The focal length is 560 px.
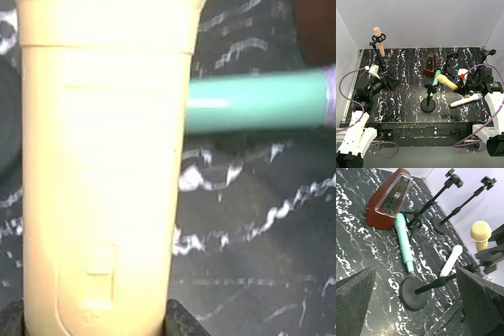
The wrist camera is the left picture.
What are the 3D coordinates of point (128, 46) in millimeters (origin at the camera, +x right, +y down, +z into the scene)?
(-7, -21, 102)

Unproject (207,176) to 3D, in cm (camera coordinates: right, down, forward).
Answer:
(2.5, 0.6, 37.4)

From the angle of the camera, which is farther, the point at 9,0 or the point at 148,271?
the point at 9,0

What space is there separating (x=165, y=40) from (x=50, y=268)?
0.05 m

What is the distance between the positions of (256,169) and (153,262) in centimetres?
27.5

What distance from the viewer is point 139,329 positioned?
115 mm

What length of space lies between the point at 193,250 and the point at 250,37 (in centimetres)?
15.6

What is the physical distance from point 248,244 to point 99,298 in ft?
0.87

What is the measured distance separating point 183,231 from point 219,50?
13.1cm

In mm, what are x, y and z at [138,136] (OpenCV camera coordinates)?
(-6, -6, 106)

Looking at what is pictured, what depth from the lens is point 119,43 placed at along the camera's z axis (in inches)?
3.98

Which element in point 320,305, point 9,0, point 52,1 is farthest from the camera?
point 9,0

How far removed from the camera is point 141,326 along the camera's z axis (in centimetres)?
11.5

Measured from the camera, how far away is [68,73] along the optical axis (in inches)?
4.00

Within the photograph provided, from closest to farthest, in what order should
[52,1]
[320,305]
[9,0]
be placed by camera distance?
[52,1]
[320,305]
[9,0]

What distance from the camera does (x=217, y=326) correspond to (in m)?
0.35

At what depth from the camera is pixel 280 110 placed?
0.36 m

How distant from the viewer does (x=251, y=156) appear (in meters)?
0.38

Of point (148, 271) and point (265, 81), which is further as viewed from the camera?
point (265, 81)

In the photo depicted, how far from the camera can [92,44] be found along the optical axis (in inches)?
3.95

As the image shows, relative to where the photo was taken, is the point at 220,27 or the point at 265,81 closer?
the point at 265,81

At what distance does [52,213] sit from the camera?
10.8cm
